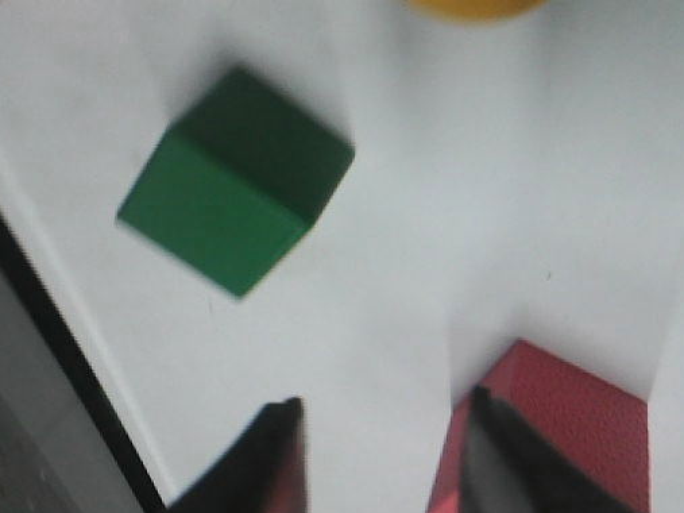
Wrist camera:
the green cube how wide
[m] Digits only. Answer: 0.046
